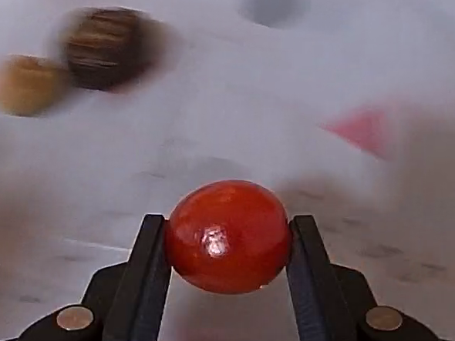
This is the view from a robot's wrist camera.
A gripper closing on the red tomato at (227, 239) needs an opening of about 29 mm.
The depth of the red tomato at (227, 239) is 105 mm.
